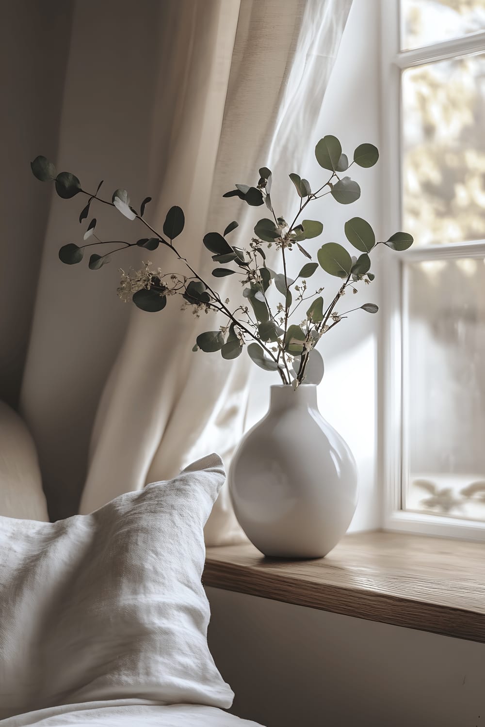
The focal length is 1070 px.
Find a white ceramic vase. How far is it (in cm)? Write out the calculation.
Location: (293, 478)
Edges: (290, 387), (296, 557)
Size in pixels = √((296 - 290)² + (557 - 387)²) = 170 px
Real size ≈ 21.5 cm
Depth = focal length × real size / size in pixels = 1070 × 21.5 / 170 = 135.3 cm
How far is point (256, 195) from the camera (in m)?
1.325
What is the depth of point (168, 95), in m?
1.542
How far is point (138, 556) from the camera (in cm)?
110.5
